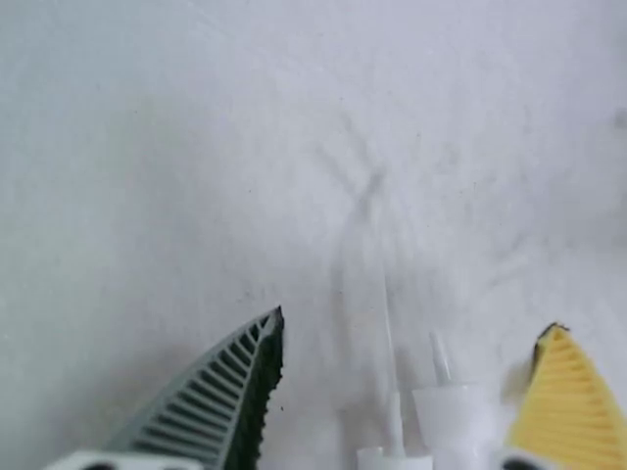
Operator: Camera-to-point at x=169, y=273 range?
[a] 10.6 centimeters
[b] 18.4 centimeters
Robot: b
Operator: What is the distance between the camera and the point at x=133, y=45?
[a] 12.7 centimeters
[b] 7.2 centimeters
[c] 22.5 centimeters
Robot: c
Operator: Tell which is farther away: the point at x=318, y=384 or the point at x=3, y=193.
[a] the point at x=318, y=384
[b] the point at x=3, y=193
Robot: b
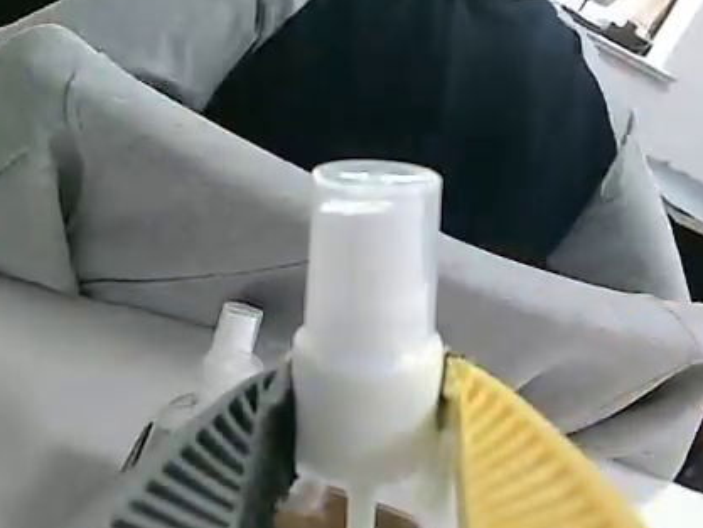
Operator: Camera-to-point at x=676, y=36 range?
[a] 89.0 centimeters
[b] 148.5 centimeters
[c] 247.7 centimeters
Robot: c
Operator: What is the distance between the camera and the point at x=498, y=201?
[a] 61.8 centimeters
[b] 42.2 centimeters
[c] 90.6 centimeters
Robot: a
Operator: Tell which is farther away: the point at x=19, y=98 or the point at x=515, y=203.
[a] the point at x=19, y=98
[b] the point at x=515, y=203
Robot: b
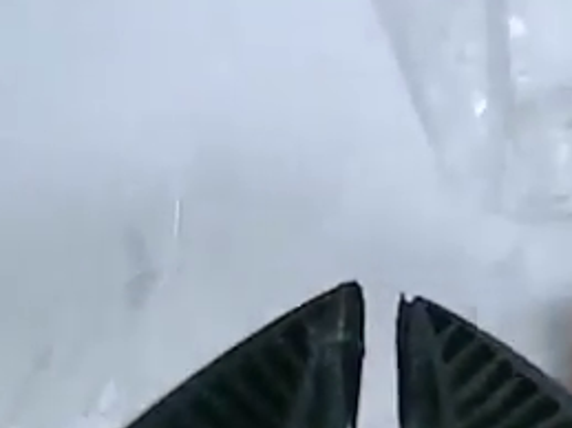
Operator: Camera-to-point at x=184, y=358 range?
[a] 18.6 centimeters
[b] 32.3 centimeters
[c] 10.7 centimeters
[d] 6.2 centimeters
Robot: b
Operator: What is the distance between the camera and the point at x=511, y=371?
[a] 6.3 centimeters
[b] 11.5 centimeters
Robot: b
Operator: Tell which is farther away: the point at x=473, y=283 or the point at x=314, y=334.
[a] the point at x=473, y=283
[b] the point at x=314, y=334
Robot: a
